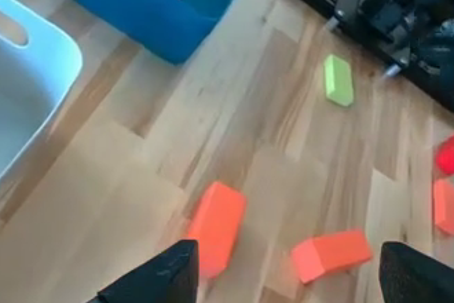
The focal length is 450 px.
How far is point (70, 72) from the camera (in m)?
0.26
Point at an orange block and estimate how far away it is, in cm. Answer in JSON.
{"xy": [326, 255], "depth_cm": 35.6}
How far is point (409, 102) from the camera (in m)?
0.60
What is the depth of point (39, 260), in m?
0.27
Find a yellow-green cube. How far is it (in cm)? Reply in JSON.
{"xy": [339, 72], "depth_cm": 52.7}
